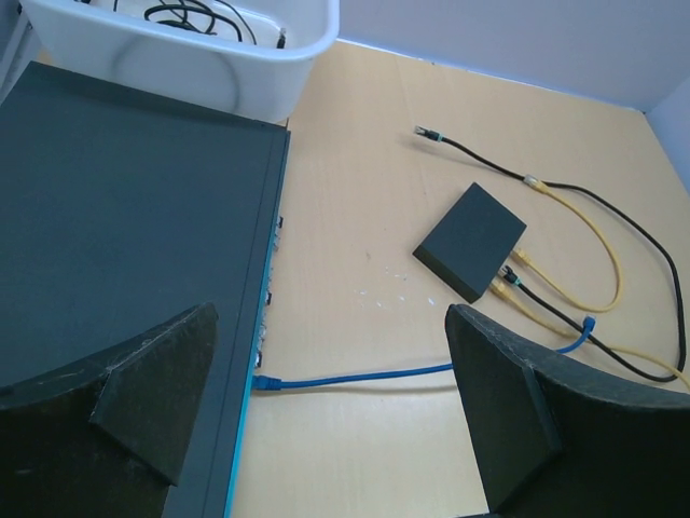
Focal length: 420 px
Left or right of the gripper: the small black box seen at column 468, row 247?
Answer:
right
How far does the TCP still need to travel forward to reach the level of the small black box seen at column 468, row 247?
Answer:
27.5 cm
